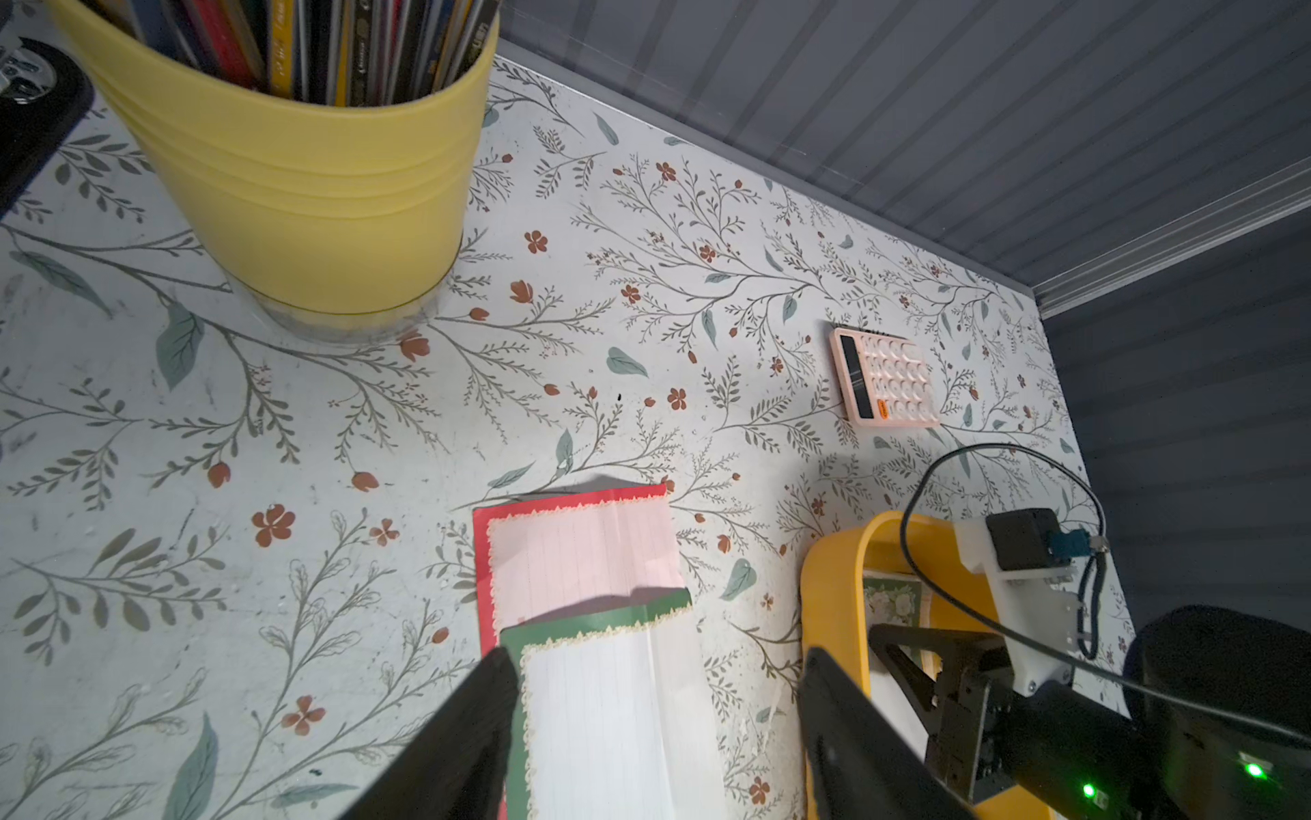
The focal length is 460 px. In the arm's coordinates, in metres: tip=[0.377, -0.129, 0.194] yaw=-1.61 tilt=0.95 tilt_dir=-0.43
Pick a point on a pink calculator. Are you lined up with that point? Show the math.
Pink calculator: at (881, 363)
Spot straight below the gripper: (499, 632)
Error right in the image ≈ 0.313 m
Error up in the image ≈ 0.206 m
Image right, in the arm's axes = (cos(yaw), sin(yaw)) = (cos(-1.61), sin(-1.61)) = (-0.039, -0.999)
Image up, in the arm's axes = (-sin(yaw), cos(yaw)) = (0.999, -0.039)
Move = error right · image right + error up · image up = 0.313 · (-0.039, -0.999) + 0.206 · (0.999, -0.039) = (0.194, -0.321) m
Target = tip + move = (0.377, -0.129) + (0.194, -0.321) = (0.571, -0.450) m
Distance to move = √(0.194² + (-0.321)²) = 0.375 m
Lined up (within 0.02 m)? 0.375 ≥ 0.02, so no
